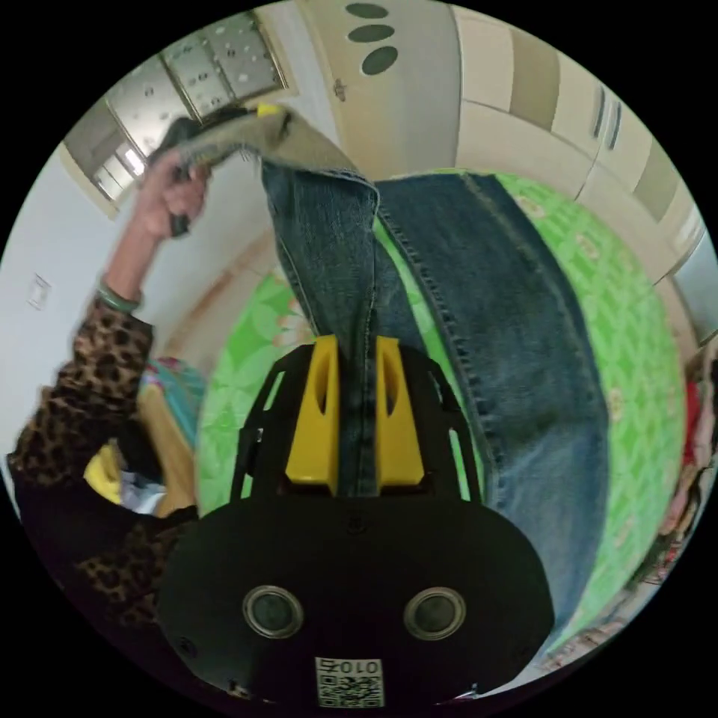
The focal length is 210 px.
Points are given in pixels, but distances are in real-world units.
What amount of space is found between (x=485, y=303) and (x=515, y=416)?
0.147m

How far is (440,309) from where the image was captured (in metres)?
0.244

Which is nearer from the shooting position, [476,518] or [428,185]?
[476,518]

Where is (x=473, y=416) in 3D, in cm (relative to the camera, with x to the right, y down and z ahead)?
(12.3, 5.6, 20.6)

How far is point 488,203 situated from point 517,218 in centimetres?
6.2

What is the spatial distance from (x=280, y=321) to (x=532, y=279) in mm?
382

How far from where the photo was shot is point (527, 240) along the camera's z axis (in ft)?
0.837

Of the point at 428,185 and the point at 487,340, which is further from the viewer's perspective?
the point at 428,185

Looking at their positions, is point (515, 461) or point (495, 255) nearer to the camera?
point (515, 461)

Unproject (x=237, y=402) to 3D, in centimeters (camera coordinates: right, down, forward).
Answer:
(-16.9, 5.0, 25.6)

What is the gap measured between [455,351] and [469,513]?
0.208 meters

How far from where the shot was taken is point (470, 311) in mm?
239

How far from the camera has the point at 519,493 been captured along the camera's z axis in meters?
0.174

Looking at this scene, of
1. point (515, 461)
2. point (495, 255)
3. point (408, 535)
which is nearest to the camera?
point (408, 535)

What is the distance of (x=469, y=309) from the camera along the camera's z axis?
0.786 ft

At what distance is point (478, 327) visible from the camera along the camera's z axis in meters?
0.231

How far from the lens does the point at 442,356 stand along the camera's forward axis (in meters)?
0.234

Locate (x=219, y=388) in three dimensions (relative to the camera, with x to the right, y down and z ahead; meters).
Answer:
(-0.208, 0.033, 0.267)

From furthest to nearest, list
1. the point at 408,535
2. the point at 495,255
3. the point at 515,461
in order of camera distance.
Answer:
the point at 495,255 → the point at 515,461 → the point at 408,535

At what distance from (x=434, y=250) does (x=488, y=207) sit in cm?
18.7

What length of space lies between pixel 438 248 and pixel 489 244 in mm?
90

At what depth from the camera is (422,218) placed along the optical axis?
0.952 feet

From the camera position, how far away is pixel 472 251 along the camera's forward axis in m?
0.262
